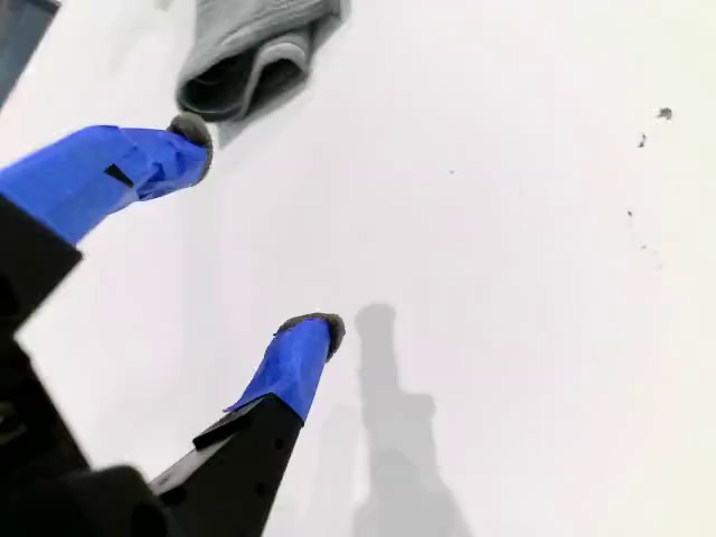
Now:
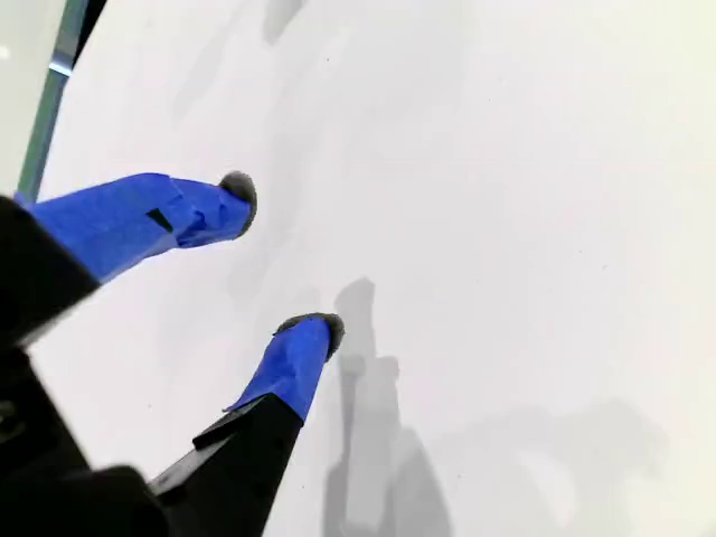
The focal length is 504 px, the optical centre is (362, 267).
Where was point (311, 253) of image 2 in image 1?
[221, 354]
